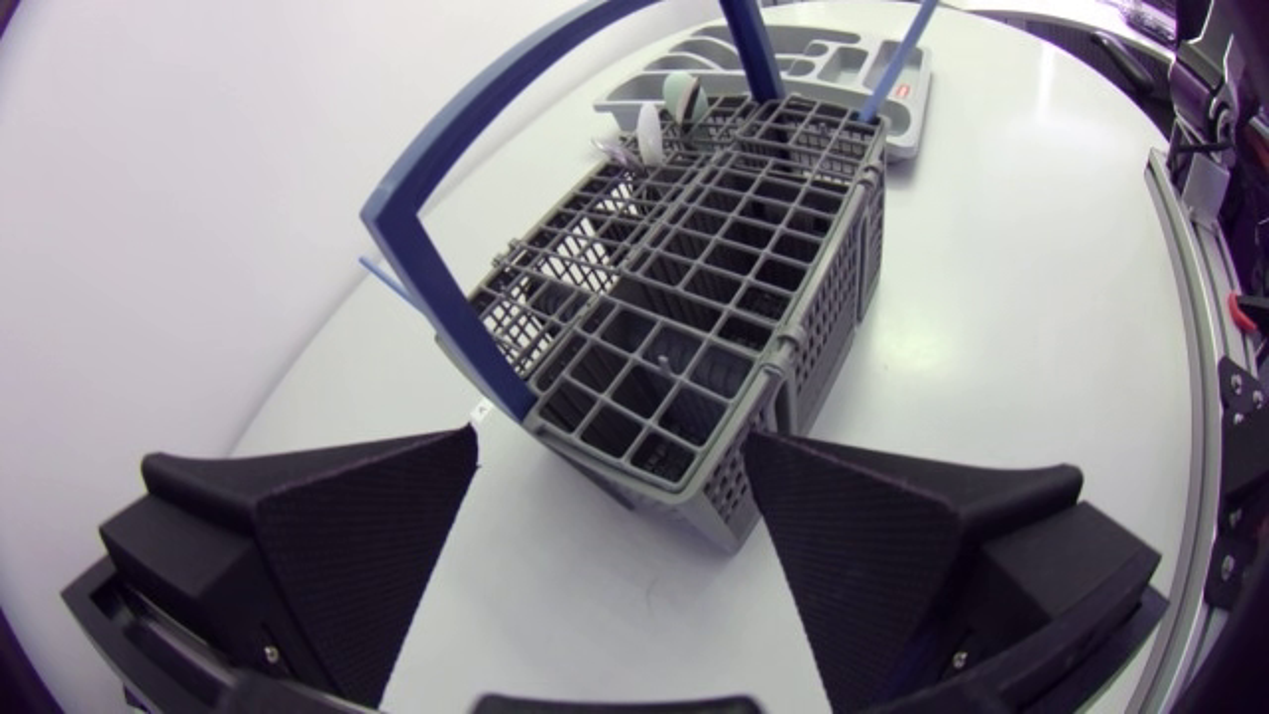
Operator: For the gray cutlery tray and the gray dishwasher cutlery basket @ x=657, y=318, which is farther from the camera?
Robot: The gray cutlery tray
